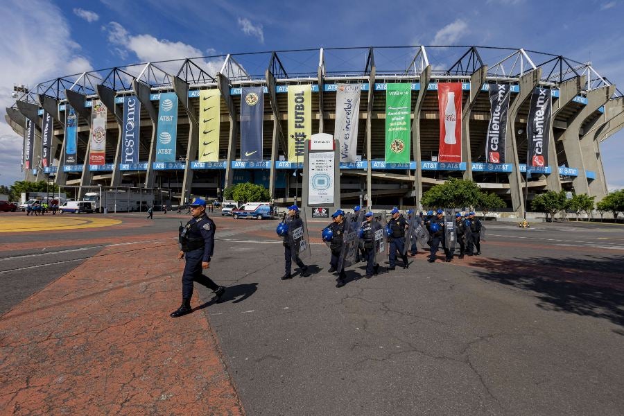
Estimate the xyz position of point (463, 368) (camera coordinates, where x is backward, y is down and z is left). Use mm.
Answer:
(-2971, 1710, -1614)

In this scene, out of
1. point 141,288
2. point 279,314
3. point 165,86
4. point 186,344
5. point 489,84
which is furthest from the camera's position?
point 165,86

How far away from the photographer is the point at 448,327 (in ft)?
13.3

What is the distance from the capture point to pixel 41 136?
61656mm

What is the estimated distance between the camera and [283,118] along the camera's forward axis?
50188mm

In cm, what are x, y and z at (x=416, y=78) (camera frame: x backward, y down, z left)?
(-4544, -2119, -1701)

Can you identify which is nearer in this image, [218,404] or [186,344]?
[218,404]

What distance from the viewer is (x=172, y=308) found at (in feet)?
15.7

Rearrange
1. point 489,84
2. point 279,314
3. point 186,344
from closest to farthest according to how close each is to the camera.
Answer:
point 186,344 → point 279,314 → point 489,84

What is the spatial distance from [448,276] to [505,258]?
13.8 feet

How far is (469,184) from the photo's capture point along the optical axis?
38.8 m

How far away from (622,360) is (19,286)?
32.5ft

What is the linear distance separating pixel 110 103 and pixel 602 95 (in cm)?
8586

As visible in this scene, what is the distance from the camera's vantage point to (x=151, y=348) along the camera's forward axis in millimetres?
3416

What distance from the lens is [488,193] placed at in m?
49.9

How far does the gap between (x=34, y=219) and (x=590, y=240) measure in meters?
42.1

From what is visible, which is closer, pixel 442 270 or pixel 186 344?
pixel 186 344

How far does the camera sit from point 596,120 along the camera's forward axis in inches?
2035

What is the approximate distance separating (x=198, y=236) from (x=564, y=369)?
4.98 m

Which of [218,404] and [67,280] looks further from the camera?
[67,280]

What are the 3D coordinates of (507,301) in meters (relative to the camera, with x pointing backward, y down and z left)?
(-5.30, 1.77, -3.71)

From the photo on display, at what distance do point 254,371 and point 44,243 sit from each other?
1346cm

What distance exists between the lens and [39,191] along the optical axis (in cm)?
5747
